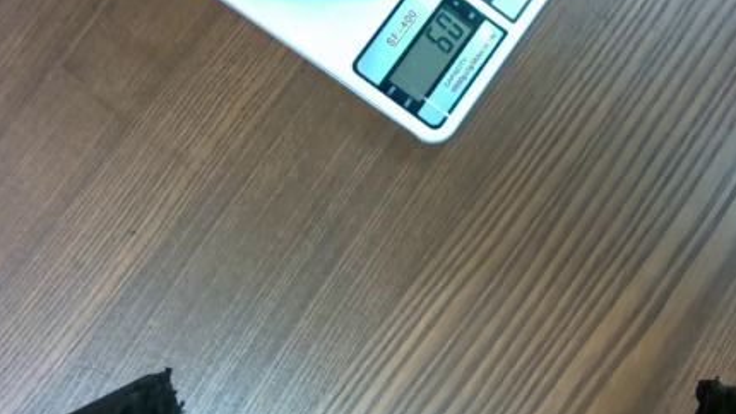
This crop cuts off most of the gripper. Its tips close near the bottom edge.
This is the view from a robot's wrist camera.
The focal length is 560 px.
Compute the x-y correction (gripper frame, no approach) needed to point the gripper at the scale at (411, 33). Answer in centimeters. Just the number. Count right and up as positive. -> [-2.0, 2.9]
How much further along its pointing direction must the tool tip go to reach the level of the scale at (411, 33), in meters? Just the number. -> 0.227
